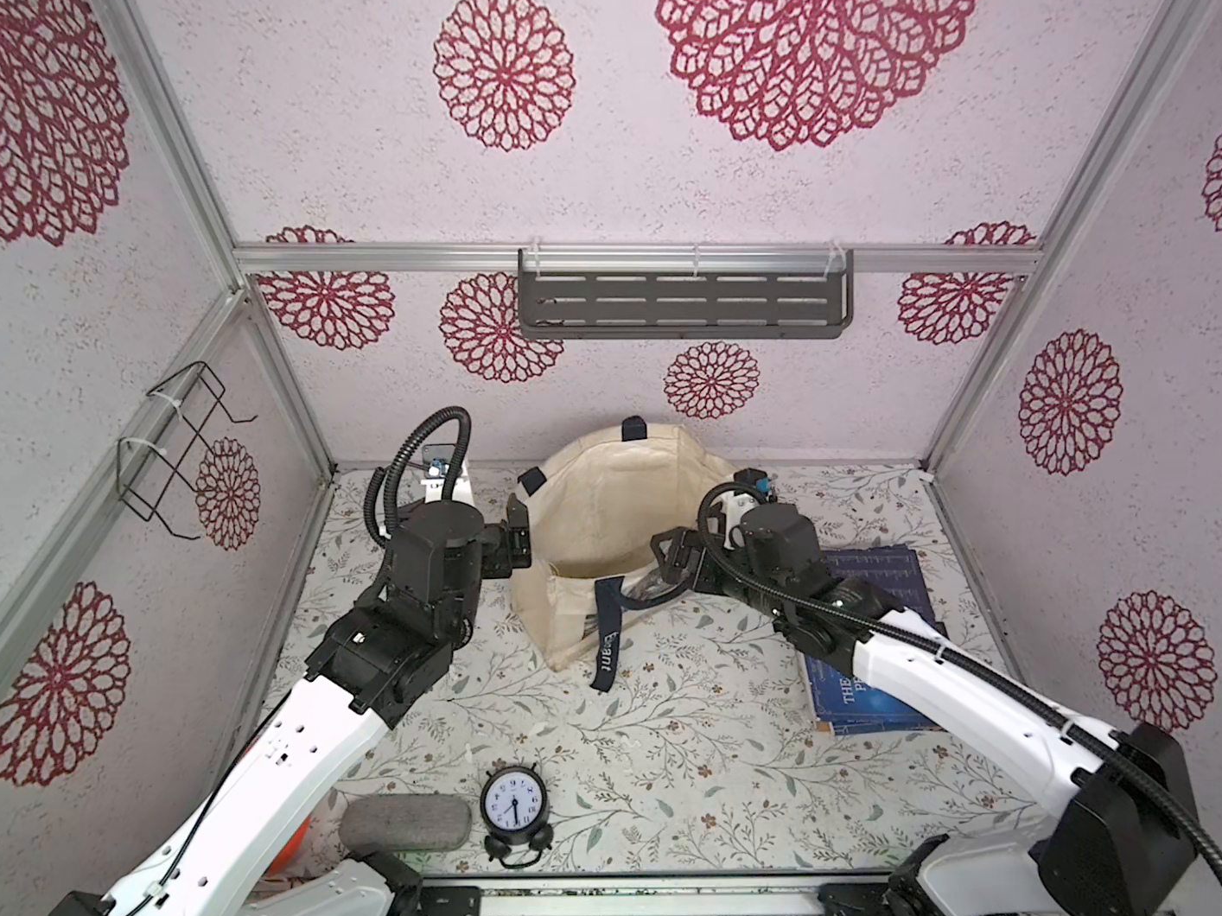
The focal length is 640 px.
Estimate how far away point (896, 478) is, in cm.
122.3
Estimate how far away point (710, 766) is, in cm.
87.6
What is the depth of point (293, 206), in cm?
90.0
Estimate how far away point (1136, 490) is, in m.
0.824
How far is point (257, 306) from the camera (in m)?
0.991
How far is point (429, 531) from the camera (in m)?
0.490
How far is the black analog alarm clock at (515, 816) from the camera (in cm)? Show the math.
Edges: (484, 819), (546, 814)
Real span ≈ 7.7 cm
Span in the image = √((546 - 484)² + (819 - 814)²) = 62 px
Depth = focal length × real span / span in the image = 640 × 7.7 / 62 = 79.5 cm
